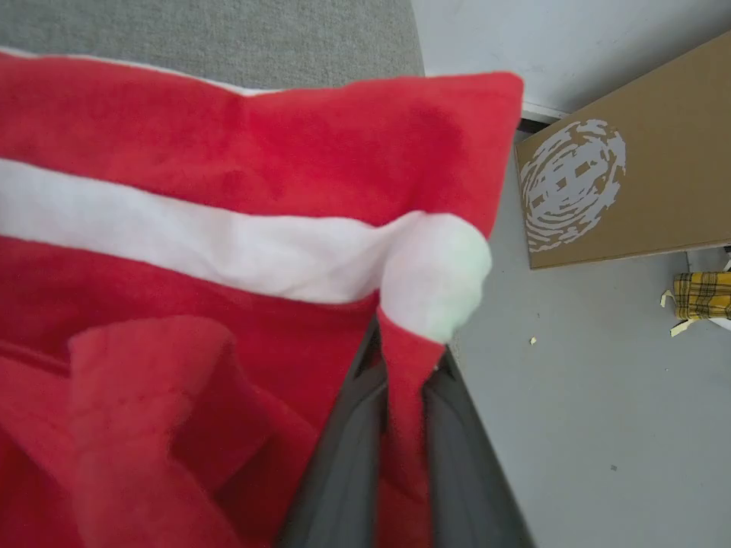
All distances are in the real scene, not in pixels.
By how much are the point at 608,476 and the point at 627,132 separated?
0.58m

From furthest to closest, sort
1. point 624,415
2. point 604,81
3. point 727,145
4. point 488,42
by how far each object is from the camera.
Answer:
point 624,415 → point 604,81 → point 488,42 → point 727,145

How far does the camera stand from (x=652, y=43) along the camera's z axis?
47.2 cm

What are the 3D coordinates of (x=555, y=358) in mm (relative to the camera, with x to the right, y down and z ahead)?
(334, 149, 634)

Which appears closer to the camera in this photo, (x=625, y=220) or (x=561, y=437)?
(x=625, y=220)

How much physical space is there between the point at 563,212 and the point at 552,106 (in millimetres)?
206

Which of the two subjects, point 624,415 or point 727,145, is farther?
point 624,415

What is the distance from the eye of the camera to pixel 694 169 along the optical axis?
1.349ft

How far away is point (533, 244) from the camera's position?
0.64 meters

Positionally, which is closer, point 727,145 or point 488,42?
point 727,145

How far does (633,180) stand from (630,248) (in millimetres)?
95

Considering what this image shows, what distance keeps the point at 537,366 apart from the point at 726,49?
1.615ft

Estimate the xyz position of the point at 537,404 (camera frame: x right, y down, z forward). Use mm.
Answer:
(283, 217, 597)

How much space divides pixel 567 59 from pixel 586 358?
51.0 cm

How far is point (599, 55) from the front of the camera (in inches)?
19.77

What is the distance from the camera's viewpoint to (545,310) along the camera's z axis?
2.133ft

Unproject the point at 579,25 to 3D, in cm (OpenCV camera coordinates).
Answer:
(27.1, -31.7, 44.4)

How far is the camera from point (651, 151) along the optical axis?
0.45 metres

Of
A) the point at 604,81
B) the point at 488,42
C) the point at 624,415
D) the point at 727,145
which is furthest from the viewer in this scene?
the point at 624,415

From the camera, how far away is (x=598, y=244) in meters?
0.53

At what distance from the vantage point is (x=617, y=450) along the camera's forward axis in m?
0.64

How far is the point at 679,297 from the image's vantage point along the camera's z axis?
78.3cm

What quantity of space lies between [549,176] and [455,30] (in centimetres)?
28.4
